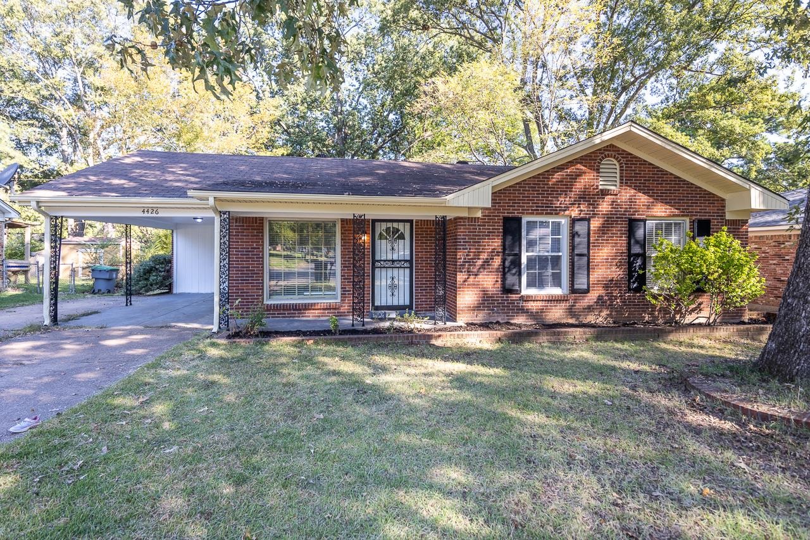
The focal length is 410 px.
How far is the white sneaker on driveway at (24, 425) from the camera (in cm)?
388.9
